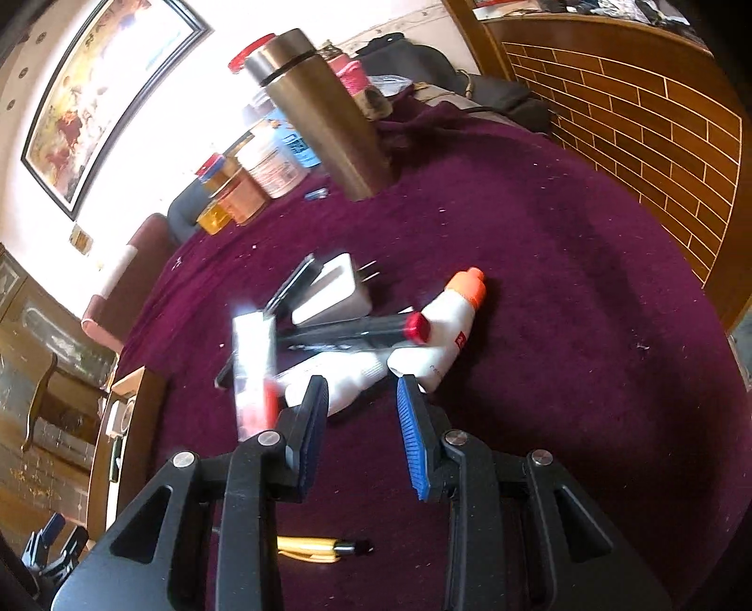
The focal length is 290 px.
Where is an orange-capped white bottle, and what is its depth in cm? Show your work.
Position in the image: (450, 312)
Endpoints: (422, 312), (466, 341)
Apparent span = sqrt((466 - 422)**2 + (341 - 312)**2) = 53 px
Real span ~ 2.6 cm
Depth = focal length * real span / apparent span = 290 * 2.6 / 53 = 14.2 cm
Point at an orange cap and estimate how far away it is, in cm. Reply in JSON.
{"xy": [466, 283], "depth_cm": 14.7}
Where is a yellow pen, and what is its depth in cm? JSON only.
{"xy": [301, 548], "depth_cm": 10.9}
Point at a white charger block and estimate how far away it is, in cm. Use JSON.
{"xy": [338, 295], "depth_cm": 18.3}
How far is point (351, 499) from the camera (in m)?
0.125
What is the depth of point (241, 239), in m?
0.428
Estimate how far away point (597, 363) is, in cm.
9.8
